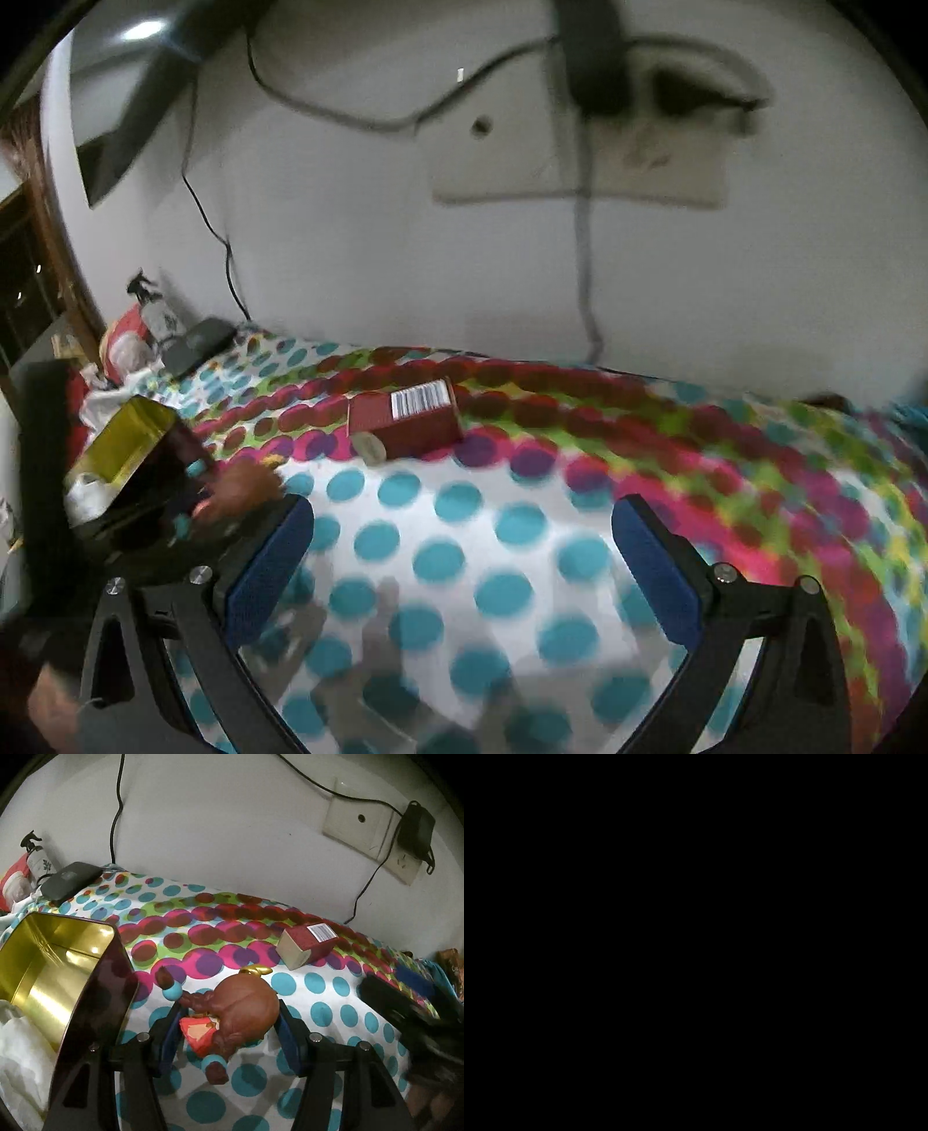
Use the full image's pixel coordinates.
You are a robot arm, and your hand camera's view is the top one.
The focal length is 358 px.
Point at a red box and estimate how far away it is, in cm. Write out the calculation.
Position in the image: (405, 423)
Opposite edges: (349, 433), (458, 413)
Span in the image = sqrt((458 - 349)**2 + (433 - 413)**2) = 111 px
True span ~ 6.1 cm
Distance from the camera = focal length * true span / span in the image = 358 * 6.1 / 111 = 19.7 cm
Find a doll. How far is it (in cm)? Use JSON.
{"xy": [244, 484], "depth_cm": 15.6}
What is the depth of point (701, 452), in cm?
16.3
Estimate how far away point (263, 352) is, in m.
0.356
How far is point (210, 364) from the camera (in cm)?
36.5
